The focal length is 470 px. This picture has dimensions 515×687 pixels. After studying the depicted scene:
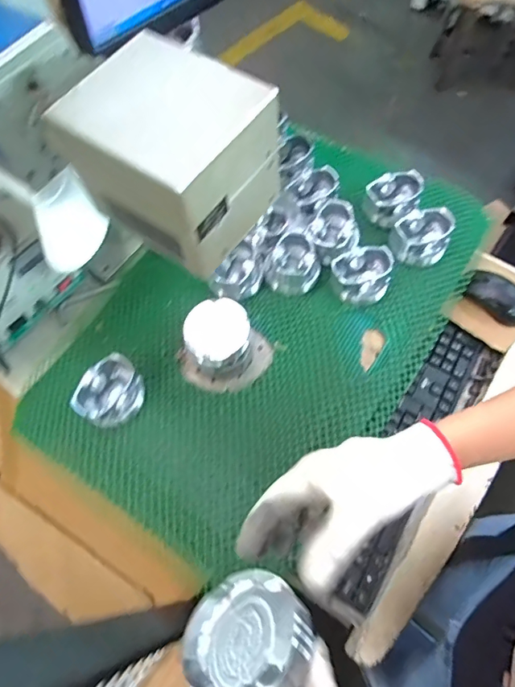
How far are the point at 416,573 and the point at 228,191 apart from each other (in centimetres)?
52.7

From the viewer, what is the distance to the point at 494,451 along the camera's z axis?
34.6 centimetres

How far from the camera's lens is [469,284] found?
0.711 meters

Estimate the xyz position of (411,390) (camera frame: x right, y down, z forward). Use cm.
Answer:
(23.0, 7.0, 70.1)

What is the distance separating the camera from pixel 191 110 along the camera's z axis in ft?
0.958

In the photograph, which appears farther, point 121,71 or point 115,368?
point 115,368

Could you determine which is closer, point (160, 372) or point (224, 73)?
point (224, 73)

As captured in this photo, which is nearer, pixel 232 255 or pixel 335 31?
pixel 232 255

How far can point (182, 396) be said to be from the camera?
2.062ft

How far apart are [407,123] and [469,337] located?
156.8cm

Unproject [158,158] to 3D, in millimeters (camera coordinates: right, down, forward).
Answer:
(-58, -109, 276)

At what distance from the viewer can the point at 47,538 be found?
105.9 centimetres

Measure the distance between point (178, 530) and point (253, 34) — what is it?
2.123 metres

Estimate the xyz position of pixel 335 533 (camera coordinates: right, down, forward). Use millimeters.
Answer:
(51, 124, 307)

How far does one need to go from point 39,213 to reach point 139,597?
0.752 meters

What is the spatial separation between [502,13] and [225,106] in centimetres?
201.4

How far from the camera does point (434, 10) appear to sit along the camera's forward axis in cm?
204.0

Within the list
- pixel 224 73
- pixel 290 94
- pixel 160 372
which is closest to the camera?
pixel 224 73

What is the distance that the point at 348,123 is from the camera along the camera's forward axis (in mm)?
2014

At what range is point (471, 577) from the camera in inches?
21.31

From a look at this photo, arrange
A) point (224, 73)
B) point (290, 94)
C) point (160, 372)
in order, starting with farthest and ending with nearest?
point (290, 94), point (160, 372), point (224, 73)

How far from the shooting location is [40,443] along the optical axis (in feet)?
2.032

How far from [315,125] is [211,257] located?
1.933 meters
